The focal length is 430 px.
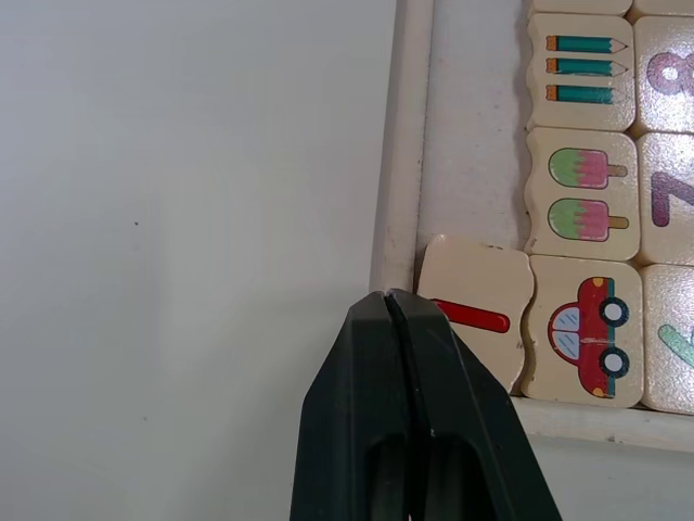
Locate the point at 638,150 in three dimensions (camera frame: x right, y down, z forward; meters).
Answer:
(0.077, -0.029, 0.111)

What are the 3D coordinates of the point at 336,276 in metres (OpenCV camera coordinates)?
(-0.003, 0.004, 0.111)

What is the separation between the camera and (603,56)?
0.12 metres

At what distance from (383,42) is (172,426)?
4.70 inches

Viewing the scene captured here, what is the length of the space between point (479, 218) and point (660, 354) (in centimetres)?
5.3

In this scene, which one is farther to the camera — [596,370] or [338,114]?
[338,114]

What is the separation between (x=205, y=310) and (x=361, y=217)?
4.8 centimetres

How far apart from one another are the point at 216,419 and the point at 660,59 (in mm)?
152

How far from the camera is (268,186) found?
117 mm

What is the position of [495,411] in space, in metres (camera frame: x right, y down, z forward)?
(0.022, 0.023, 0.063)

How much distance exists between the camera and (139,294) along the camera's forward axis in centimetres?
11.2

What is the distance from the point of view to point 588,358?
10.0cm

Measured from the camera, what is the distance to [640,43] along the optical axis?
11.7 centimetres

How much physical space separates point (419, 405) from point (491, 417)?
11 mm

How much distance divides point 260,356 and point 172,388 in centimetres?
2.3

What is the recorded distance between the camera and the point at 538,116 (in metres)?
0.12

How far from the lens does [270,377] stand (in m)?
0.11

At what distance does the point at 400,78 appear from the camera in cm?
12.1

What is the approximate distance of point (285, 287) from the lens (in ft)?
0.36
